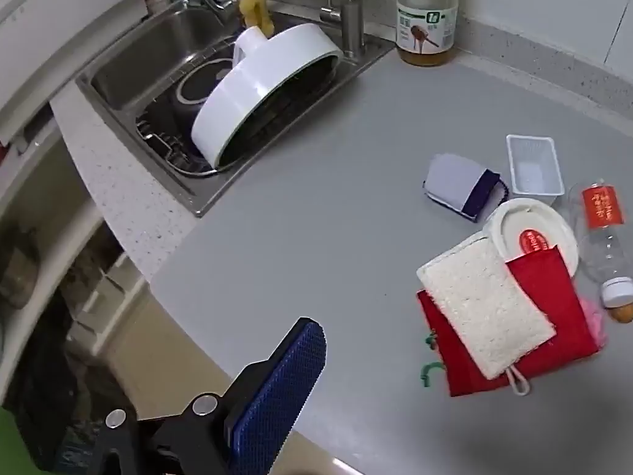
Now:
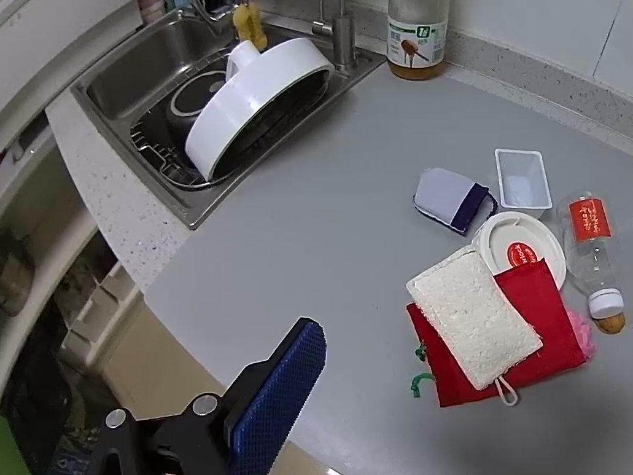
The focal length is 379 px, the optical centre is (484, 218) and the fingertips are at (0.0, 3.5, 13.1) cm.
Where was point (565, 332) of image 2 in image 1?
[577, 321]
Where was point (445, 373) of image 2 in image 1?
[456, 362]
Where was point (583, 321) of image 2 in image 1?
[596, 309]
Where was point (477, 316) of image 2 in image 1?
[489, 303]
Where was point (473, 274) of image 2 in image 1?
[485, 260]
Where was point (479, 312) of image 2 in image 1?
[491, 299]
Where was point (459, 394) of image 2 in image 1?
[470, 384]
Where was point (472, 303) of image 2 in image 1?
[484, 290]
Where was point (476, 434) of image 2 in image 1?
[484, 426]
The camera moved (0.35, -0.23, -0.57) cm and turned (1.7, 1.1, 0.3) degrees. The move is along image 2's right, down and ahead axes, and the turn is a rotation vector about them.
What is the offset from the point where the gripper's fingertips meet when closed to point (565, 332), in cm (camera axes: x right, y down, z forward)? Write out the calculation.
Same point in image 1: (577, 321)
Lens distortion: small
With the camera's turn undone = (577, 321) rotated by (-1.7, -1.1, -0.3) degrees = (571, 332)
Shift in x = 571 - 565 = 6 px, too small to triangulate
Depth ≈ 28.7 cm
Right of the camera ≈ 6.4 cm
Down from the camera ≈ 9.1 cm
From the fingertips = (right, down, depth) - fingertips = (6.4, 9.1, 28.7) - (0.0, 3.5, 13.1) = (6.4, 5.6, 15.6) cm
Between the fingers? no
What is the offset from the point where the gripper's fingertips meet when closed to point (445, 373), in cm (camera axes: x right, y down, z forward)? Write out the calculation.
Same point in image 1: (456, 362)
Lens distortion: small
With the camera's turn undone = (456, 362) rotated by (-1.7, -1.1, -0.3) degrees = (449, 375)
Shift in x = 449 - 445 = 4 px, too small to triangulate
Depth ≈ 27.6 cm
Right of the camera ≈ -3.0 cm
Down from the camera ≈ 12.1 cm
From the fingertips = (right, down, depth) - fingertips = (-3.0, 12.1, 27.6) - (0.0, 3.5, 13.1) = (-3.0, 8.6, 14.5) cm
Between the fingers? no
